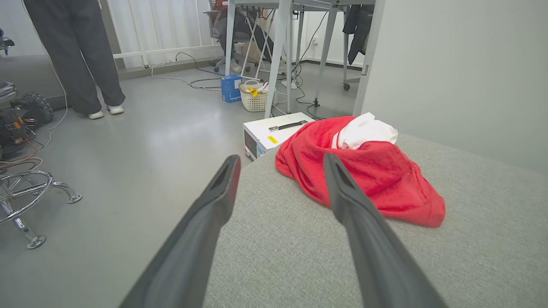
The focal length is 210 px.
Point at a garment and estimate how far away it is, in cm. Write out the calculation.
Position in the image: (67, 19)
Opposite edges: (51, 59), (108, 41)
Apparent size = √((108 − 51)² + (59 − 41)²) = 60 px
Physical size ≈ 30.2 cm
Distance from the camera = focal length × physical size / apparent size = 210 × 30.2 / 60 = 105.7 cm
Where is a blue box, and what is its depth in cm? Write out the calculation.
Position in the image: (231, 80)
Opposite edges: (231, 75), (231, 102)
Apparent size = 102 − 75 = 27 px
Physical size ≈ 19.7 cm
Distance from the camera = focal length × physical size / apparent size = 210 × 19.7 / 27 = 153.2 cm
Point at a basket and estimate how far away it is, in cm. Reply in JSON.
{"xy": [254, 103], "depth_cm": 138.5}
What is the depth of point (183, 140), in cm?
115.8
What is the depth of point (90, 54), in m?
1.161
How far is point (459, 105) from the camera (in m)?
0.553
